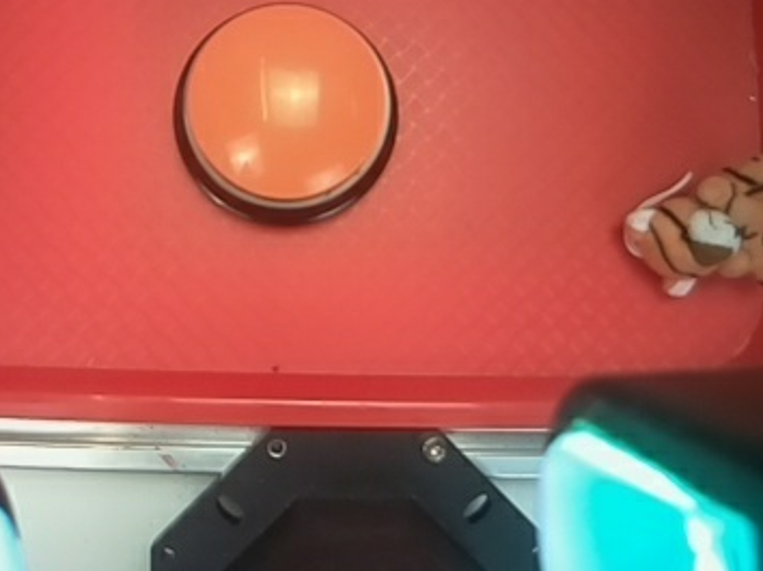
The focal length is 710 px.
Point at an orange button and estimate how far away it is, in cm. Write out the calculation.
Position in the image: (281, 108)
Opposite edges: (177, 114), (397, 114)
Apparent size = 397 − 177 = 220 px
Real size ≈ 7.9 cm
Distance = focal length × real size / apparent size = 710 × 7.9 / 220 = 25.5 cm
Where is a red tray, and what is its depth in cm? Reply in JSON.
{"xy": [542, 335], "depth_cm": 28.6}
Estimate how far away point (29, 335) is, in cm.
28.1
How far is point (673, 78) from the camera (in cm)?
29.4
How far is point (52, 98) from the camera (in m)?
0.286
